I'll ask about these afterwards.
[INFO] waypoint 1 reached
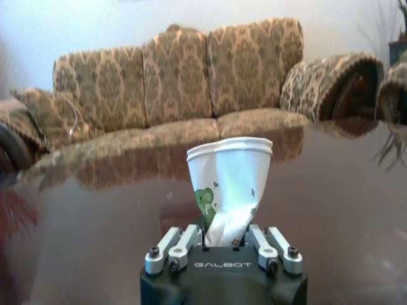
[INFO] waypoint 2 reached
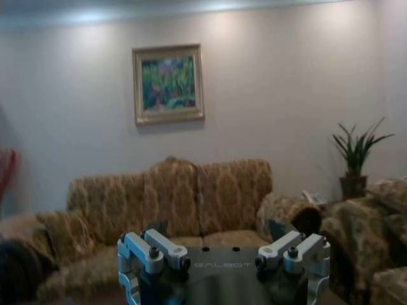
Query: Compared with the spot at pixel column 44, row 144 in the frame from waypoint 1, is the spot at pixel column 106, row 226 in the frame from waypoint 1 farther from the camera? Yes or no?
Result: no
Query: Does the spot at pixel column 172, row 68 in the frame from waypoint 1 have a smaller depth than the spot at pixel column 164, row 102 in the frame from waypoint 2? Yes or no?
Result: yes
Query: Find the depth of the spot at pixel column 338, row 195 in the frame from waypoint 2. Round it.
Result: 2.4 m
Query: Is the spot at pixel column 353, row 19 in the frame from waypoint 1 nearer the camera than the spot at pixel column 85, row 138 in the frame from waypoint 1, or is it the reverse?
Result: the spot at pixel column 85, row 138 in the frame from waypoint 1
